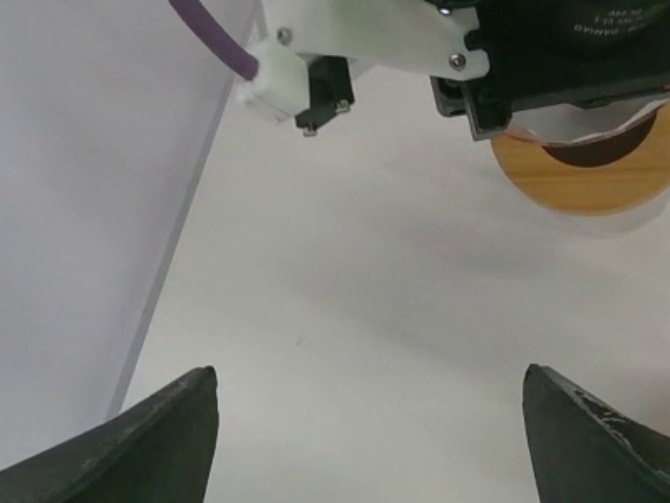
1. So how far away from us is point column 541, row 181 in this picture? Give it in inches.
14.7
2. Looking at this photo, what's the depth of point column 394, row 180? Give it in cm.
57.8
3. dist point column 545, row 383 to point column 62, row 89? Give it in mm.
516
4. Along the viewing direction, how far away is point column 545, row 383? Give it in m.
0.130
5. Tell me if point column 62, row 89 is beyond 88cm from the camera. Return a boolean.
False
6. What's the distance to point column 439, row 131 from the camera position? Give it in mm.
565
